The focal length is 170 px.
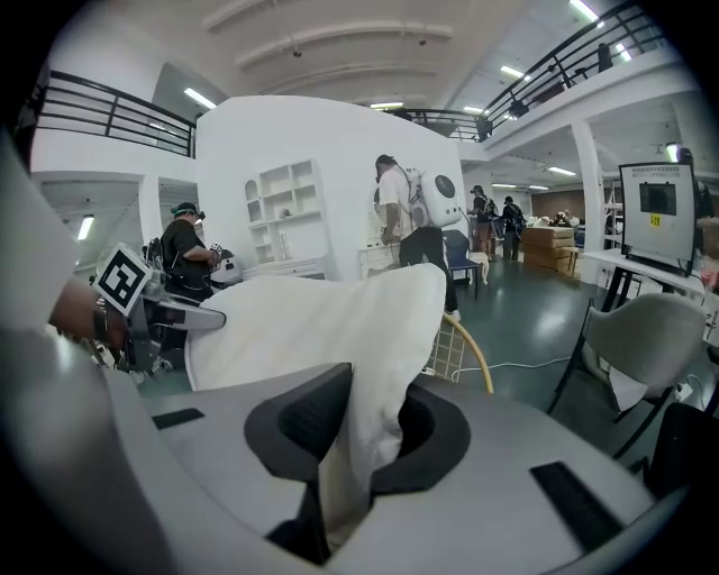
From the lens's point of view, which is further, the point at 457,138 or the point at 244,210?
the point at 457,138

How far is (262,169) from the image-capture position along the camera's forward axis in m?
1.83

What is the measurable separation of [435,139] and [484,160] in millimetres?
2197

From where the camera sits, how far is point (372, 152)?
1762 millimetres

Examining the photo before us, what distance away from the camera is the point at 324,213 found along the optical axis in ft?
6.38

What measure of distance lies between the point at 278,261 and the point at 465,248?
7.850 feet

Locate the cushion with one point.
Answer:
(360, 421)

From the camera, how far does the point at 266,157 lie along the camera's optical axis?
178.0 centimetres

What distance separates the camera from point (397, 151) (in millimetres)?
1745

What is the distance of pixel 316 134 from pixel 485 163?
3779 millimetres

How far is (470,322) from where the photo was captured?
1.39 meters

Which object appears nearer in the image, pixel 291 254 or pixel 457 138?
pixel 291 254

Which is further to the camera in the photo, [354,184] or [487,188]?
[487,188]

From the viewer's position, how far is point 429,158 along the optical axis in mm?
1752

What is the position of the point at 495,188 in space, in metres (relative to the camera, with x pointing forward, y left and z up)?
(3.695, -3.912, 2.792)

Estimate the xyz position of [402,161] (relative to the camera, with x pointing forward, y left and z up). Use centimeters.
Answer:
(178.2, -52.9, 152.9)

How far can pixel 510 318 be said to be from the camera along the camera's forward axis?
128.0 centimetres

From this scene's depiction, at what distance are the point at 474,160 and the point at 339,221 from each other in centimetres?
336.9
